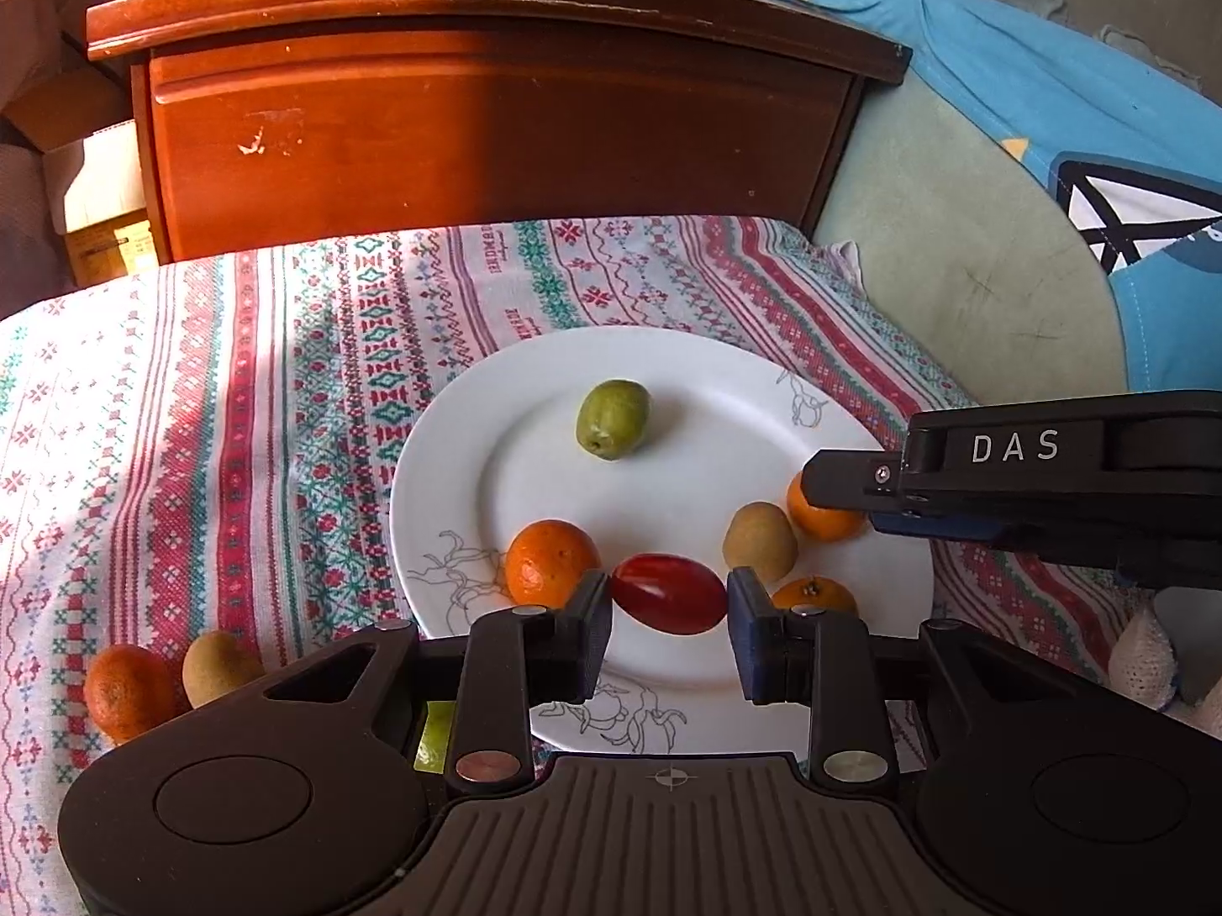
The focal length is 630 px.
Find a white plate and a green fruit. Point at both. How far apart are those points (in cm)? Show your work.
White plate: pixel (471, 458), depth: about 22.5 cm
Green fruit: pixel (613, 419), depth: about 23.3 cm
Gap in the image plane: about 5.4 cm
Depth gap = 23.3 - 22.5 = 0.8 cm
Straight-line distance = sqrt(gap in the image plane^2 + depth gap^2) = sqrt(5.4^2 + 0.8^2) = 5.5 cm
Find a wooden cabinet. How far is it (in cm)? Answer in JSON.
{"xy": [487, 130], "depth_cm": 30.7}
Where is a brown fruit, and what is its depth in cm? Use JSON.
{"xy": [217, 665], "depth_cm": 13.2}
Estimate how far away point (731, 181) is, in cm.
39.5
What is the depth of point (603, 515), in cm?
22.8
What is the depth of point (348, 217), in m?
0.30
